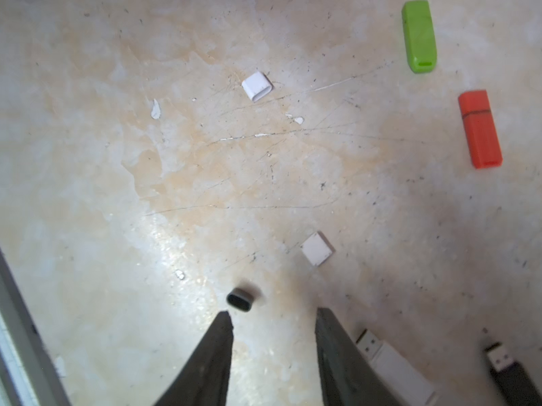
> From the camera's view, would pushing the uncapped white usb drive at <398, 366> on its left side make it slide toward the uncapped black usb drive at <515, 381>?
yes
> The arm must reach the uncapped black usb drive at <515, 381>, starting from the uncapped white usb drive at <398, 366>; which direction across the image is that, right or left?
right
